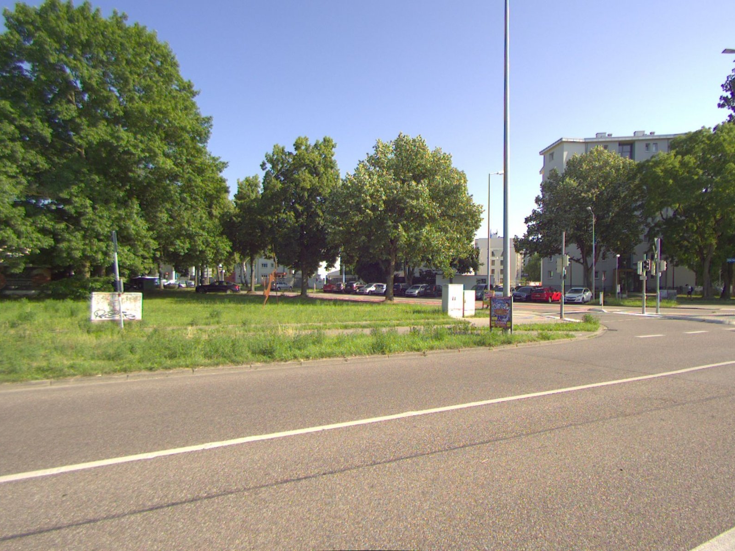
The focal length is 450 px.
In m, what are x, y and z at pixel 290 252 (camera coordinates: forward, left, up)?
(37.86, 6.44, 1.83)

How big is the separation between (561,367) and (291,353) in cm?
514

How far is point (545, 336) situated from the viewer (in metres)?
12.8

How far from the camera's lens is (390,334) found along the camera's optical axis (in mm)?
11626

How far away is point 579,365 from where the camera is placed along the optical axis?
8494mm

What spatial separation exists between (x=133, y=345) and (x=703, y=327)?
18147 mm

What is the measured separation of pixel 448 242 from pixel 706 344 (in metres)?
20.7

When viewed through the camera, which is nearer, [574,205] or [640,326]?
[640,326]

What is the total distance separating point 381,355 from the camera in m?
9.65

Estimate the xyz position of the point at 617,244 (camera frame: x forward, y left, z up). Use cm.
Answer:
(5966, -3318, 404)

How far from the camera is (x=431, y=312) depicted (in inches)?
877

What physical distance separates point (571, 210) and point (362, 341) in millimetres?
49422

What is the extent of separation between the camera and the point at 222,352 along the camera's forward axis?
873cm

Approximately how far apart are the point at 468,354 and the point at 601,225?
1915 inches

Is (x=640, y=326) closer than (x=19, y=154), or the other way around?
(x=640, y=326)

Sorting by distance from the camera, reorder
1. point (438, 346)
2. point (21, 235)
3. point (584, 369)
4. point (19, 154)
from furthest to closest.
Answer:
point (19, 154) > point (21, 235) > point (438, 346) > point (584, 369)

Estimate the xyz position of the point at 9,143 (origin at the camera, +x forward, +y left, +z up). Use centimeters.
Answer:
(2902, 2270, 803)

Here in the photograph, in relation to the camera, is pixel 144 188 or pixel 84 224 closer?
pixel 84 224

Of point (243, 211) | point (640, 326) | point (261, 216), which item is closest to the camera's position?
point (640, 326)

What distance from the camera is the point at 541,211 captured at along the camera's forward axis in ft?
188

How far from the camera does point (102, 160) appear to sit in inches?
1196

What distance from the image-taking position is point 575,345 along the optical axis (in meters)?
11.1

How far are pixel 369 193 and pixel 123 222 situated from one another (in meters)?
16.1
